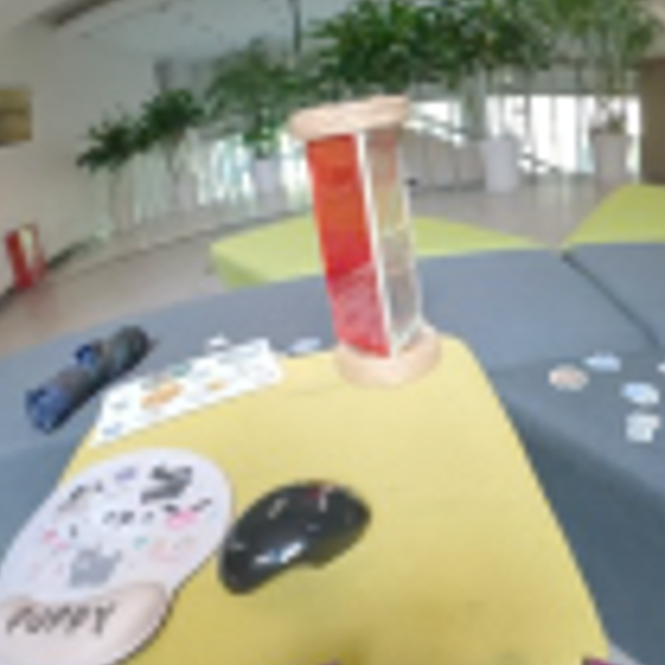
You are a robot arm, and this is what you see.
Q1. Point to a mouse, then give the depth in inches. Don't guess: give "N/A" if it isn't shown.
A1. (297, 533), 12.3in

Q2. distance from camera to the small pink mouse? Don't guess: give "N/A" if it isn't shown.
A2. N/A

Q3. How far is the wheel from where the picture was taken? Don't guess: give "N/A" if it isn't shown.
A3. N/A

